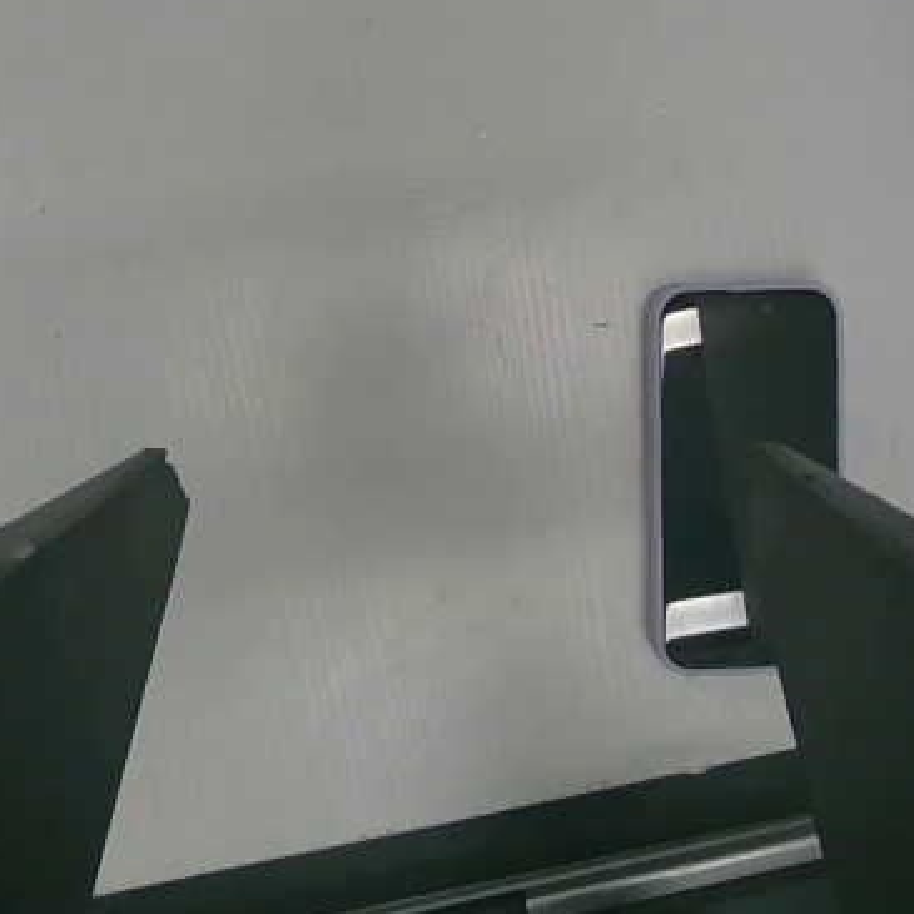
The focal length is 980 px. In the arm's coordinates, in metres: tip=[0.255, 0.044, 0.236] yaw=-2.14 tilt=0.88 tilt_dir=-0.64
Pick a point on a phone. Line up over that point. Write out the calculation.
Phone: pixel (775, 326)
Where the gripper would land: (420, 395)
Gap right in the picture: about 0.134 m
Gap up in the picture: about 0.026 m
Picture right, in the arm's axes = (cos(yaw), sin(yaw)) = (cos(-2.14), sin(-2.14)) = (-0.539, -0.842)
Picture up, in the arm's axes = (-sin(yaw), cos(yaw)) = (0.842, -0.539)
Move = gap right * picture right + gap up * picture up = 0.134 * (-0.539, -0.842) + 0.026 * (0.842, -0.539) = (-0.050, -0.127) m
New position = tip + move = (0.255, 0.044) + (-0.050, -0.127) = (0.205, -0.083) m
Distance to move = sqrt((-0.050)^2 + (-0.127)^2) = 0.136 m
Lined up already (within 0.02 m)? 0.136 >= 0.02, so no
